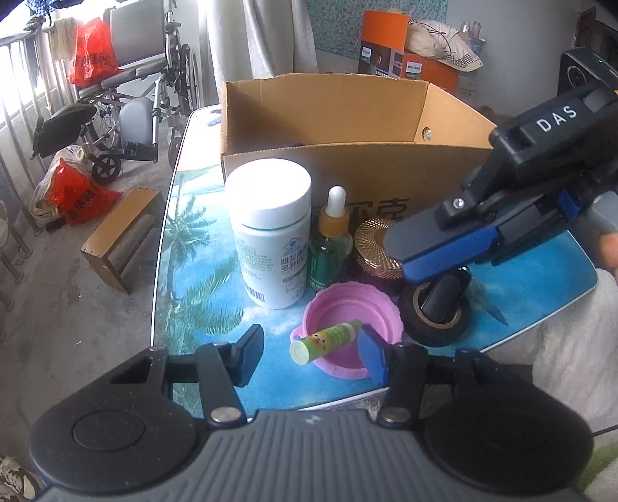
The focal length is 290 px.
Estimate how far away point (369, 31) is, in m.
1.282
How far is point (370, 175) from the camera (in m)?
0.221
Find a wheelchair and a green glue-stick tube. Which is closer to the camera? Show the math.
Wheelchair: at (145, 51), depth: about 109.5 cm
Green glue-stick tube: at (312, 347), depth: about 17.8 cm
Compare the depths: 17.8 < 109.5
Answer: green glue-stick tube
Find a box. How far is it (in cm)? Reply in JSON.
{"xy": [381, 145], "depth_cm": 19.9}
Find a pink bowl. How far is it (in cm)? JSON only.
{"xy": [344, 302], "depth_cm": 22.3}
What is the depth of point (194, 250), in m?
0.277
